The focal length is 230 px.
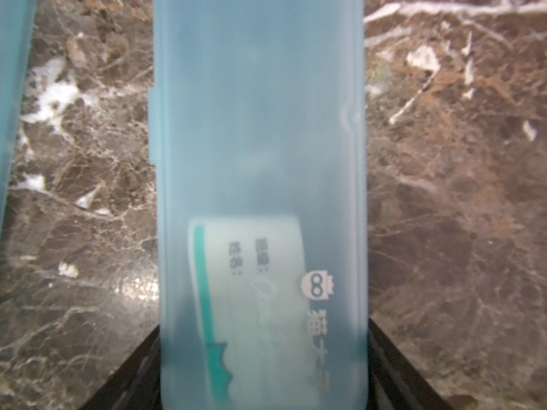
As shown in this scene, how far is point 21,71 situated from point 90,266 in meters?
0.08

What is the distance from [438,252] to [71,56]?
17.5 cm

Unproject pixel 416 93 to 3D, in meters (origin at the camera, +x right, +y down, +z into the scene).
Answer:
(0.060, -0.045, 0.103)

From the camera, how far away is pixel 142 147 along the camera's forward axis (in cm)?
9.4

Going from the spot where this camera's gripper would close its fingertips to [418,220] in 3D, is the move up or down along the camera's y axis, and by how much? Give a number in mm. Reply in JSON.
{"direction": "up", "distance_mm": 45}

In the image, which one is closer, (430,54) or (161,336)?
(161,336)

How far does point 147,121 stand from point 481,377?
17.6cm

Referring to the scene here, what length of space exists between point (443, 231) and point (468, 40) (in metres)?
0.08

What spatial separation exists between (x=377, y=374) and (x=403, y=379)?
0.01m

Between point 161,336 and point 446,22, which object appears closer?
point 161,336

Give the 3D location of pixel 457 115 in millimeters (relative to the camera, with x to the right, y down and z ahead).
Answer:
(78, -36, 105)

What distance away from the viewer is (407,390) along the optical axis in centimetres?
6.7

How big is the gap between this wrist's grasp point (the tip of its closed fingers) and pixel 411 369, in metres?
0.05

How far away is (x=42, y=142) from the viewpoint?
0.09m

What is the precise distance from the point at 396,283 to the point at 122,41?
5.97 inches

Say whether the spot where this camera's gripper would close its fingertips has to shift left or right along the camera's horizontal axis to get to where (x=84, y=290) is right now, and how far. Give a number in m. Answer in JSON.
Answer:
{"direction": "left", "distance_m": 0.074}

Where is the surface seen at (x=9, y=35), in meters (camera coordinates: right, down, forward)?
(-0.102, -0.061, 0.081)

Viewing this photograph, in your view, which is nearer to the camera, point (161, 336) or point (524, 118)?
point (161, 336)

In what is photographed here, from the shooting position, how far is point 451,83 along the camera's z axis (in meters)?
0.10

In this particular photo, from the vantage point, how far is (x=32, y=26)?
0.293 feet

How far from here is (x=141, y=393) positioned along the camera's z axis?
6.5 centimetres

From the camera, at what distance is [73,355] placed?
0.301ft

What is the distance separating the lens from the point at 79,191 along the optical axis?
0.301 feet

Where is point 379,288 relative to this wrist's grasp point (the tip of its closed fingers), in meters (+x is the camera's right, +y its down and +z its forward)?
(0.052, -0.018, 0.007)

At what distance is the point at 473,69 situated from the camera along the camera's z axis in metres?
0.10
